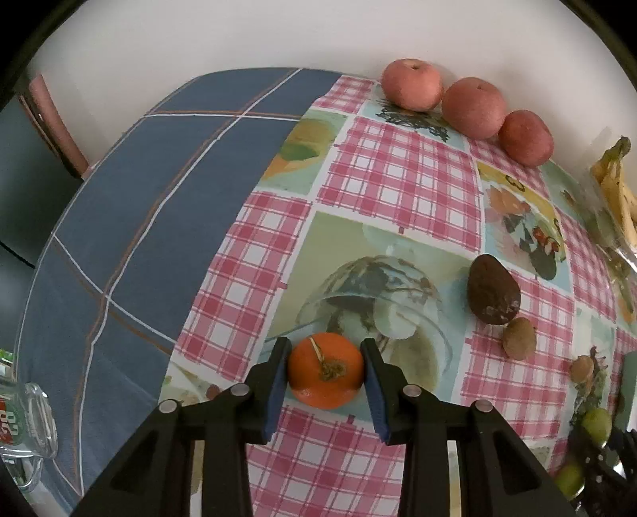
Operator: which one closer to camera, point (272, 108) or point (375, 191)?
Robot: point (375, 191)
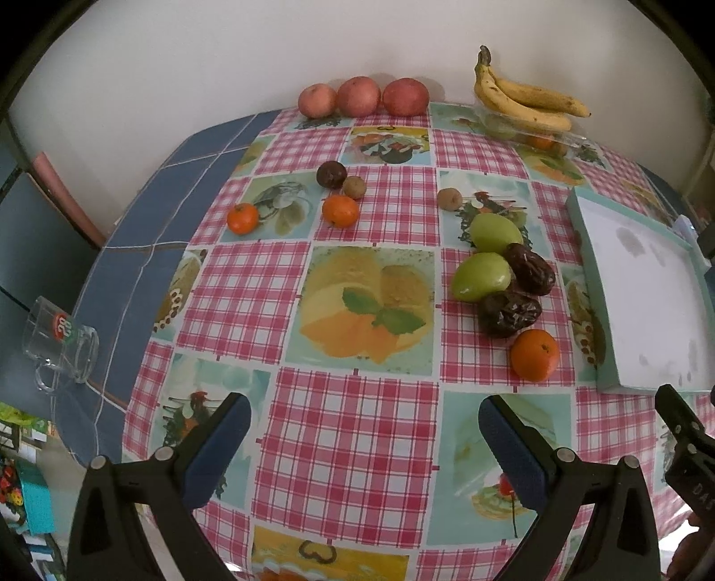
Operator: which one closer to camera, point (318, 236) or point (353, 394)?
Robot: point (353, 394)
